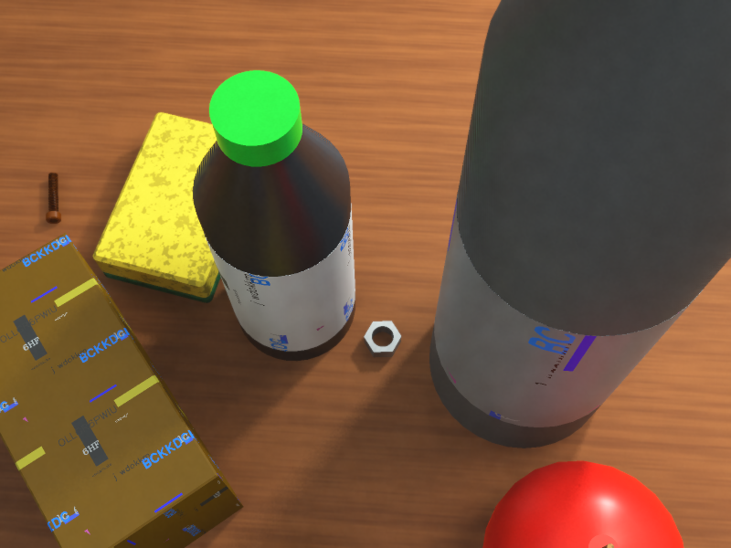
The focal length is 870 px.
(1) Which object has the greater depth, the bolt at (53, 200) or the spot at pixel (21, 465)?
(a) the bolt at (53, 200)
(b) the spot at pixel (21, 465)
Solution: (a)
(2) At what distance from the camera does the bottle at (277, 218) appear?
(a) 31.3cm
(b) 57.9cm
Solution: (a)
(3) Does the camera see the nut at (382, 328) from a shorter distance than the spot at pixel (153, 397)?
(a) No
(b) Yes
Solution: (a)
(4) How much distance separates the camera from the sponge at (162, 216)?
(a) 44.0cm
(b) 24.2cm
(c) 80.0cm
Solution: (a)
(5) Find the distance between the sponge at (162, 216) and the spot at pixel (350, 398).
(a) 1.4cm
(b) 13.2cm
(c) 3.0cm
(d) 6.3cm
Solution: (b)
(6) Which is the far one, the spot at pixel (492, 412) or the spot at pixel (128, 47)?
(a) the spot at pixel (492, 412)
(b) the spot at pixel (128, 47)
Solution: (b)
